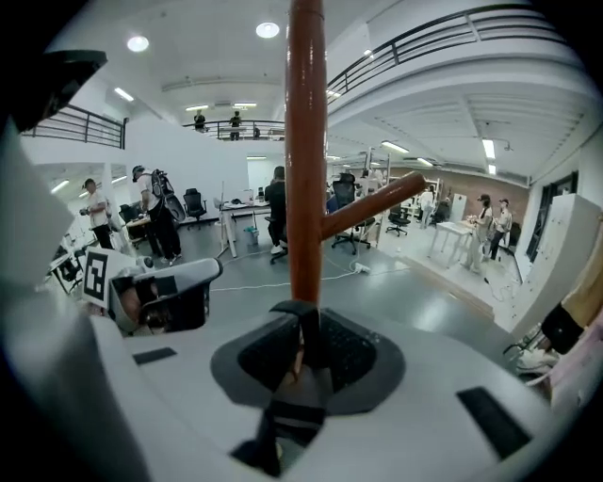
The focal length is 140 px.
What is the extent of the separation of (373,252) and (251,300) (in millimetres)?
2015

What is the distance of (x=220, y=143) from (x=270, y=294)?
4.736 m

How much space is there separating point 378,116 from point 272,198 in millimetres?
3012

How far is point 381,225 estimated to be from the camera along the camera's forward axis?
2869 millimetres

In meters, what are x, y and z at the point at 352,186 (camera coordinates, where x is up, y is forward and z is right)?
(0.918, 2.327, 0.850)

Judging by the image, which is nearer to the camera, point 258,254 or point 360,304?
point 360,304

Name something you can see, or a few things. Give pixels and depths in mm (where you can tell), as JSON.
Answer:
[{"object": "pole", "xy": [305, 141], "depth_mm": 98}, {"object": "black strap", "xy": [310, 335]}]

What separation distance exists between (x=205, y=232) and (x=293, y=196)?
3877mm

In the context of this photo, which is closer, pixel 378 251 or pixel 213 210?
pixel 378 251

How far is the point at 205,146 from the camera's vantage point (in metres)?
3.356

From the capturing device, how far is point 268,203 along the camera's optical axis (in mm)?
2007

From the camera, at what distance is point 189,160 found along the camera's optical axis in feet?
10.562

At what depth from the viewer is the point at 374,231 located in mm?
2993

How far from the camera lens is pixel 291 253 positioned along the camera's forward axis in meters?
0.139

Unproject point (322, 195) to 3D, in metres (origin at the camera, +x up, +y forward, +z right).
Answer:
(0.038, 0.118, 0.016)

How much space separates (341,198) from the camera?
2256 millimetres

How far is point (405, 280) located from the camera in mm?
1622

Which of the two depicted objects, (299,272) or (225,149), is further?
(225,149)
